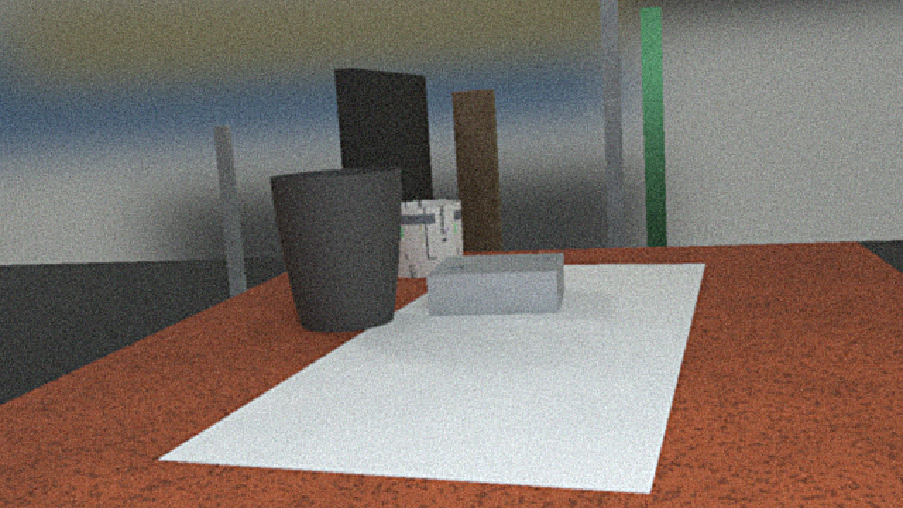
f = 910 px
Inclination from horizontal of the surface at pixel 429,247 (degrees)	89 deg
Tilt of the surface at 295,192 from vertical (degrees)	2 deg
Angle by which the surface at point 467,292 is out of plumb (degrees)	0 deg
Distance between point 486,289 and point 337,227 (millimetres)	127 mm
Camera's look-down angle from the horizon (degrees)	9 deg
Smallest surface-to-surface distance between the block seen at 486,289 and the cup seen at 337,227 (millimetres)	22 mm
